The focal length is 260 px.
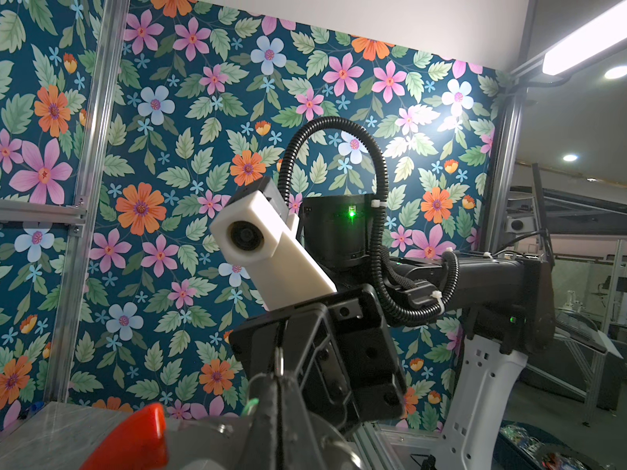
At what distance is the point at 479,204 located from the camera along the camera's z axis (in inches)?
29.22

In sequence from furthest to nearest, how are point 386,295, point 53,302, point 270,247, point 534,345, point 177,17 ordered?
point 177,17
point 53,302
point 534,345
point 386,295
point 270,247

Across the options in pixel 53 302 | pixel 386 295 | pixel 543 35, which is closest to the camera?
pixel 386 295

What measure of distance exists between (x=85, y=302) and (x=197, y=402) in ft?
1.165

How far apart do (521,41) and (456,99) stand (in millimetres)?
229

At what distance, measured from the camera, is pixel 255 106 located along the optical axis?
2.068 ft

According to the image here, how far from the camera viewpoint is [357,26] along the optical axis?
0.673 meters

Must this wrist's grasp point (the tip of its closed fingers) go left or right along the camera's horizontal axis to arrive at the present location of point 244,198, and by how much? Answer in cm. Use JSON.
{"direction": "left", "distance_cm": 2.8}

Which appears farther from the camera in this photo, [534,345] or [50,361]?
[50,361]

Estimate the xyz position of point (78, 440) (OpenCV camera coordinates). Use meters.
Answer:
(-0.448, 0.367, 0.450)

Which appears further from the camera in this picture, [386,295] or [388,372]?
[386,295]

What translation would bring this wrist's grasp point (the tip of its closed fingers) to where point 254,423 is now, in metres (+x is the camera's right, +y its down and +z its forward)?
(-0.005, -0.004, -0.026)

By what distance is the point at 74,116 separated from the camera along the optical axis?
0.502 m

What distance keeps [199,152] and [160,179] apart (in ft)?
0.361

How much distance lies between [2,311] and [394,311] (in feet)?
2.128

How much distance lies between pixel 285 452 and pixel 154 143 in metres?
0.697

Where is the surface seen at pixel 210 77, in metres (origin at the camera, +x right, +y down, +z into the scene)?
(-0.249, -0.355, 0.610)

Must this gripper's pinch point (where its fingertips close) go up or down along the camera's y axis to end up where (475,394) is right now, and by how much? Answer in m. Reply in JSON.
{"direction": "down", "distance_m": 0.163}

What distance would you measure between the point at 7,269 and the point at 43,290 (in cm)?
10.0

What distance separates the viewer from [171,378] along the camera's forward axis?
61.5 centimetres

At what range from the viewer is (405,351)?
0.730m

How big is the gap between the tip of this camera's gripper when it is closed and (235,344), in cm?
8.9

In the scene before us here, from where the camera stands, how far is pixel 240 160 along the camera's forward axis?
2.061ft

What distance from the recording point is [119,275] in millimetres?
584

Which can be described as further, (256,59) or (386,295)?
(256,59)

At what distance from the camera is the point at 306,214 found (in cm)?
22.8

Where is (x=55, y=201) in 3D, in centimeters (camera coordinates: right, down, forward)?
(-53.4, -6.6, 48.9)
